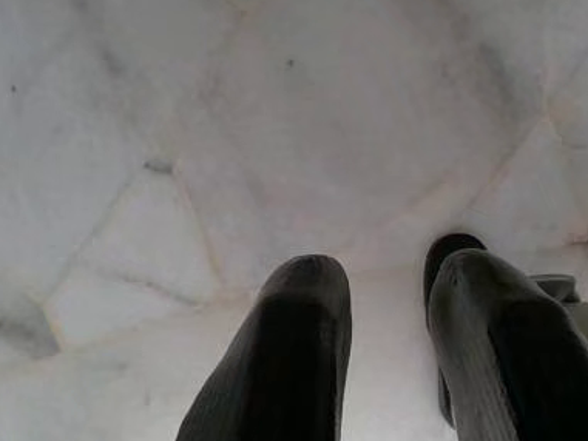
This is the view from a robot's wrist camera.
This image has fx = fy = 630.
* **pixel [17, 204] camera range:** 74.0 cm
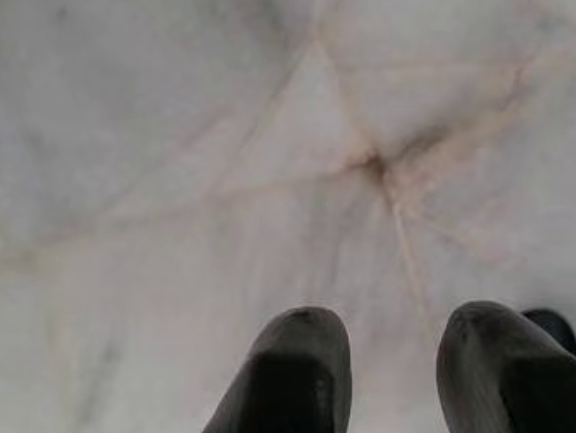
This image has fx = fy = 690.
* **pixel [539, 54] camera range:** 67.4 cm
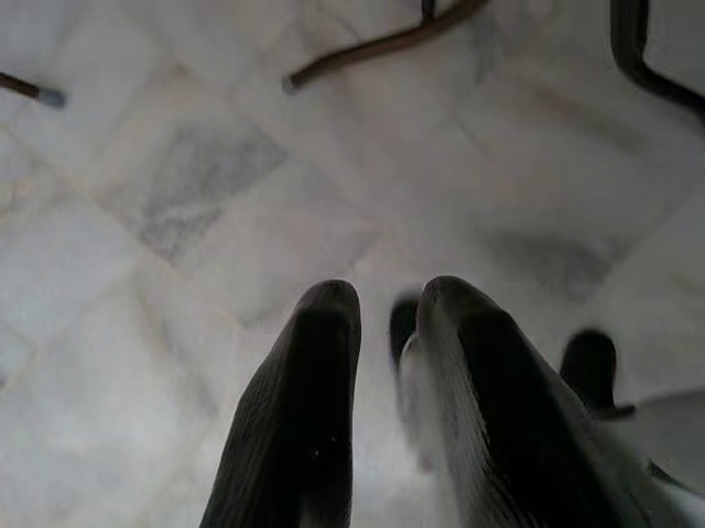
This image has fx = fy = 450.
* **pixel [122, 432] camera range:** 67.6 cm
